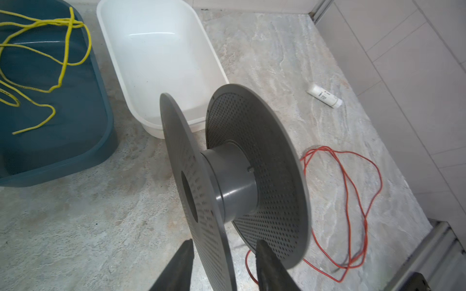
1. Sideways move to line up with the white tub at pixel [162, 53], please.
12.3 centimeters to the left
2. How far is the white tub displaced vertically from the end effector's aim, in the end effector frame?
11.2 centimeters up
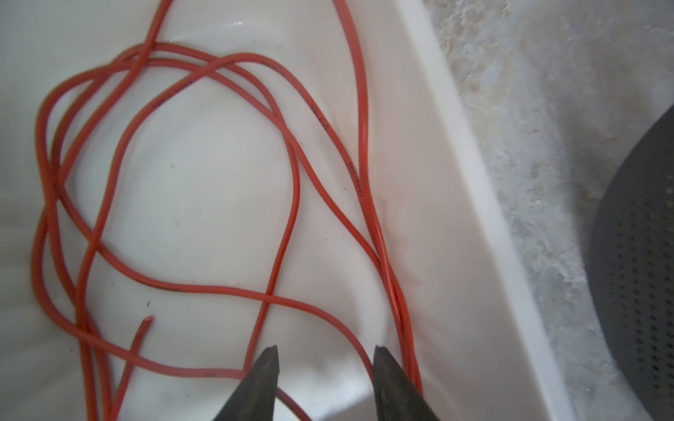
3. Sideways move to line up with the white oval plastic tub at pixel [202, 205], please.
5.7 centimeters to the left
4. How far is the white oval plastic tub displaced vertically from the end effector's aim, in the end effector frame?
4.5 centimeters up
